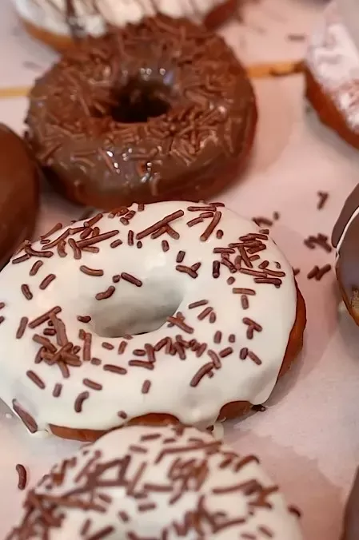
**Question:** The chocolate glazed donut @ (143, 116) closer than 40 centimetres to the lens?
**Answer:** Nope

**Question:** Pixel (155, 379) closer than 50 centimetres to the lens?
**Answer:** Yep

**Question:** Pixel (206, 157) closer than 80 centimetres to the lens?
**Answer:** Yep

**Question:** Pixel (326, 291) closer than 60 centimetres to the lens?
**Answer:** Yep

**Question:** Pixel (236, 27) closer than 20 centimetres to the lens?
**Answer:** Nope

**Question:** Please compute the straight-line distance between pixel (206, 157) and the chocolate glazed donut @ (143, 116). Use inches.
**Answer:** 2.2

